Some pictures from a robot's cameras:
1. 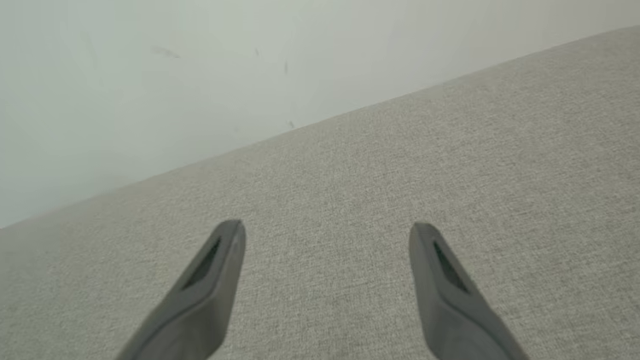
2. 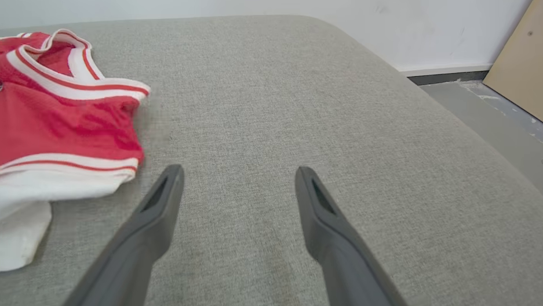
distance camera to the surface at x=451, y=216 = 0.203 m.
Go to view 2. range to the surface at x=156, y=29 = 0.345 m.
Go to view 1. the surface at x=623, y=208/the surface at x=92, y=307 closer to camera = The surface at x=623, y=208.
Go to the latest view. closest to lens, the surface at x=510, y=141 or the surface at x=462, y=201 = The surface at x=462, y=201.
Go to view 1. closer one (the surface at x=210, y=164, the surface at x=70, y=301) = The surface at x=70, y=301.
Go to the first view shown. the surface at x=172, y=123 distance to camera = 0.715 m.
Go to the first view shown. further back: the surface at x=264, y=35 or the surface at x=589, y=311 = The surface at x=264, y=35.
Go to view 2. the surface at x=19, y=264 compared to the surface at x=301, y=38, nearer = The surface at x=19, y=264.
